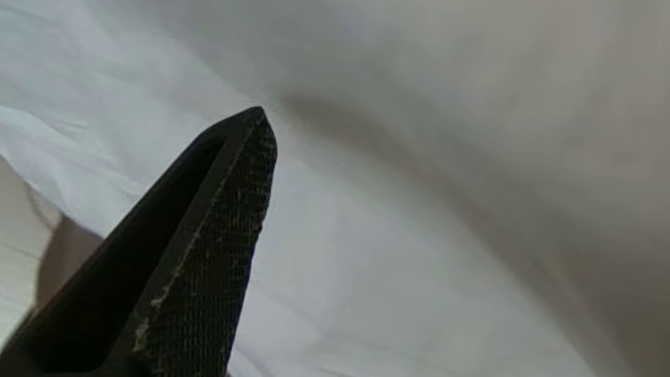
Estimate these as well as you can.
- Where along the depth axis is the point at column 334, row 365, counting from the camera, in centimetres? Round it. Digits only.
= 17
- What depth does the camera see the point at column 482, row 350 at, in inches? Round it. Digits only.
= 6
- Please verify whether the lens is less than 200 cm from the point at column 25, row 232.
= Yes
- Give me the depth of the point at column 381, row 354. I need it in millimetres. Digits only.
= 167
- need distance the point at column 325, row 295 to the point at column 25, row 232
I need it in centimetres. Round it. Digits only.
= 114
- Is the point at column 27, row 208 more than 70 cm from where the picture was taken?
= Yes
